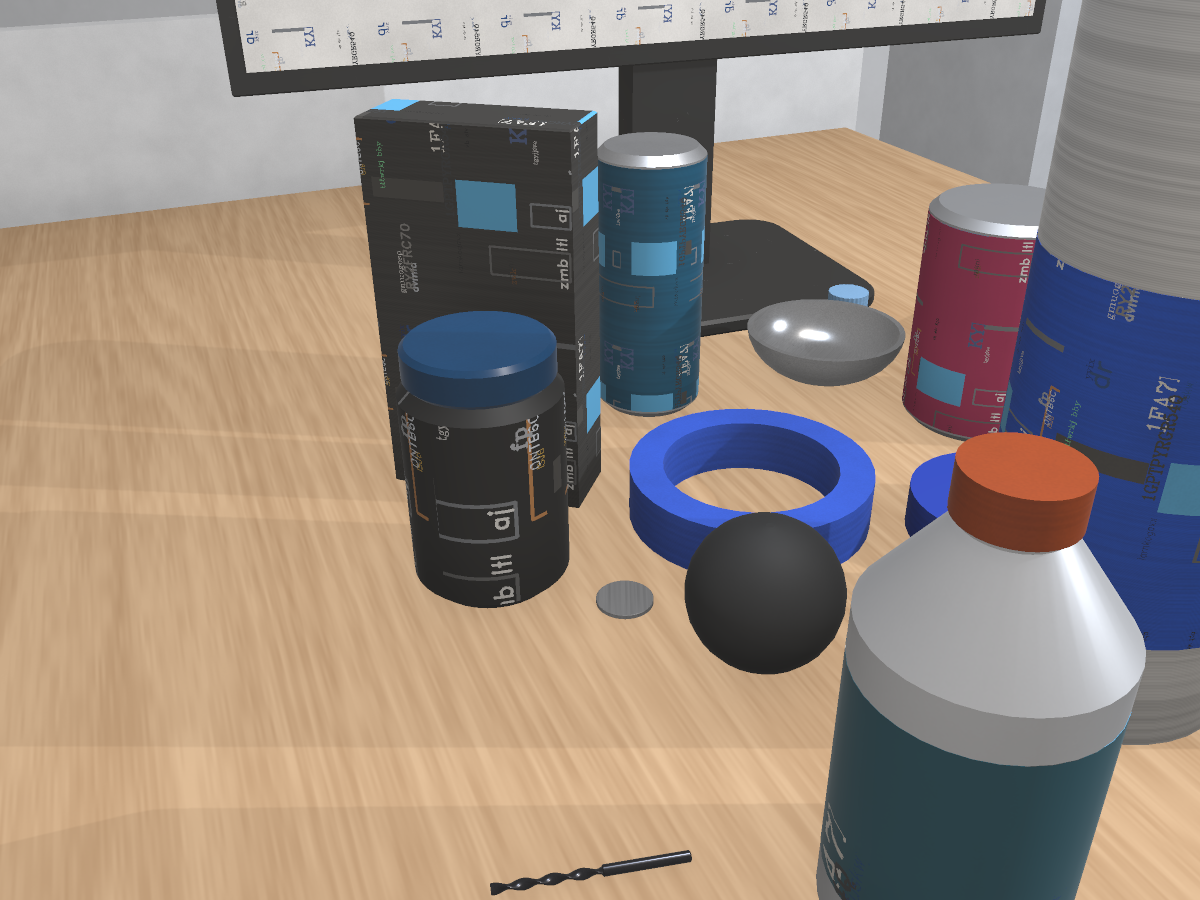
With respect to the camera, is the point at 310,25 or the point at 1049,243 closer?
the point at 1049,243

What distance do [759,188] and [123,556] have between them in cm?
62.3

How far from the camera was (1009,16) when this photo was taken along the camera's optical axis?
0.713m

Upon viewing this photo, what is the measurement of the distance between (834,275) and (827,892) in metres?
0.481

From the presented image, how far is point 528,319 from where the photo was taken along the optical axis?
0.416m

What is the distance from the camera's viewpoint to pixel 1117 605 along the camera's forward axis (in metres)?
0.250

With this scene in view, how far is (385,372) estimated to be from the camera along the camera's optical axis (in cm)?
48.6

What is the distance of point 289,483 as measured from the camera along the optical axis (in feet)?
1.682

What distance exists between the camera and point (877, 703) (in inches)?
10.13

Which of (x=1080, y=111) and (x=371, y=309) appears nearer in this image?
(x=1080, y=111)

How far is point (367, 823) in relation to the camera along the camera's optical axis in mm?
337

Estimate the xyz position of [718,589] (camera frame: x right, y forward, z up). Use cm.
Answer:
(4.0, 36.9, -4.7)

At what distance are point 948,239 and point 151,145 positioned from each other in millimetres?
639

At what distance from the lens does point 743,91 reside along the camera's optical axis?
3.404 feet

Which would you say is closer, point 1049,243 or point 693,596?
point 1049,243

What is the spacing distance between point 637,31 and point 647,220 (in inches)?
7.23

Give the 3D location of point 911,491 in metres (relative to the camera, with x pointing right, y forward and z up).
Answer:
(0.132, 0.466, -0.018)

